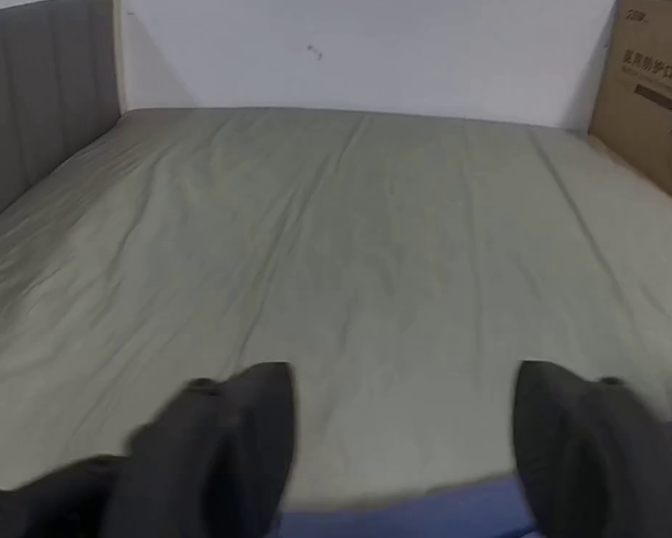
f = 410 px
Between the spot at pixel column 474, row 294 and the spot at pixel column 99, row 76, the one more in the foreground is the spot at pixel column 474, row 294.
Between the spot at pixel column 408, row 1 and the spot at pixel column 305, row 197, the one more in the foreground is the spot at pixel column 305, row 197.
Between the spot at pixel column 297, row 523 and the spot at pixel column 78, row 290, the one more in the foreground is the spot at pixel column 297, row 523.
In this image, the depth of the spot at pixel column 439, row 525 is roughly 281 mm.
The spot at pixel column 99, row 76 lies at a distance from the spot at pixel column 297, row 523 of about 1080 mm.
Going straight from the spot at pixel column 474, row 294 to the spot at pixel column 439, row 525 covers 296 mm.
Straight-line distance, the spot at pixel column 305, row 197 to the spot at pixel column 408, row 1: 683 mm.
